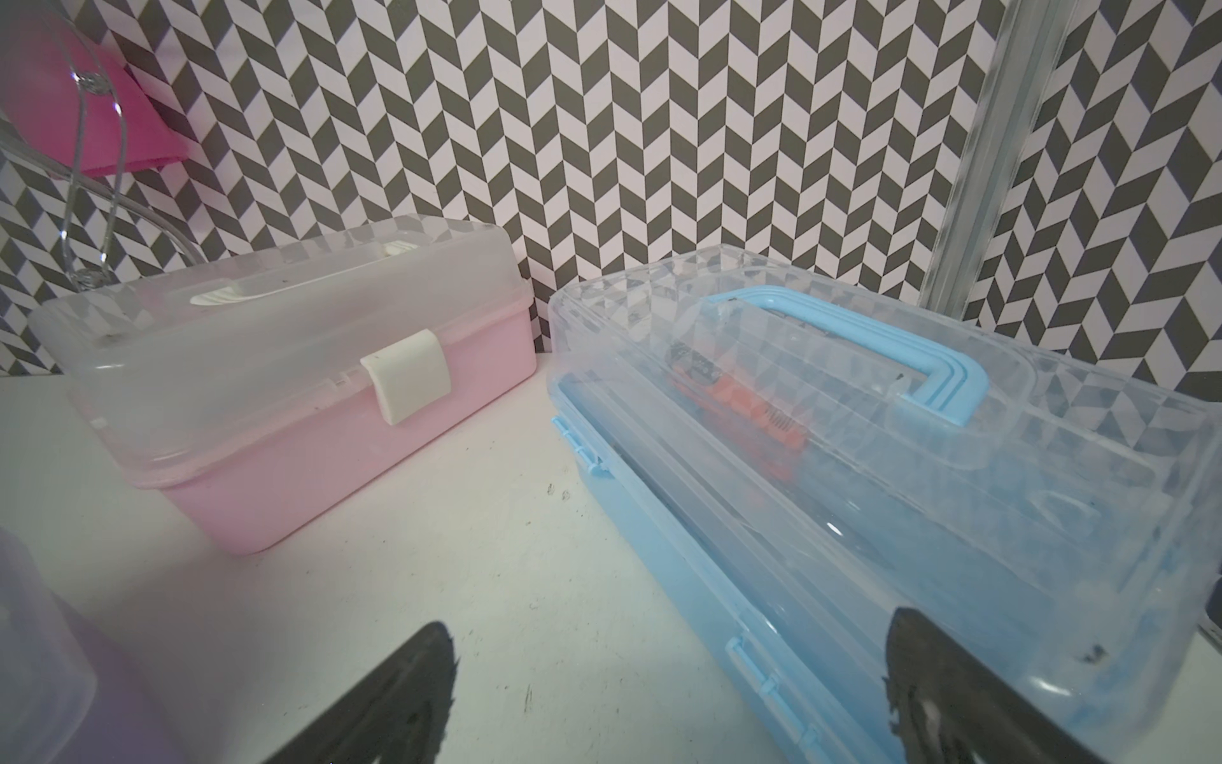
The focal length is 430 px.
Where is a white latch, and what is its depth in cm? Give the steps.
Pixel: (407, 379)
Edge pixels: (394, 343), (424, 406)
Span in the image = √((424 - 394)² + (406 - 343)²) = 70 px
True span ≈ 5.1 cm
Distance from the camera = focal length · true span / span in the image = 430 · 5.1 / 70 = 31.3 cm
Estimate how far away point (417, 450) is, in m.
0.34
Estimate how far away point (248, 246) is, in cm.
43.4
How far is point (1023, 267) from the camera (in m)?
0.39
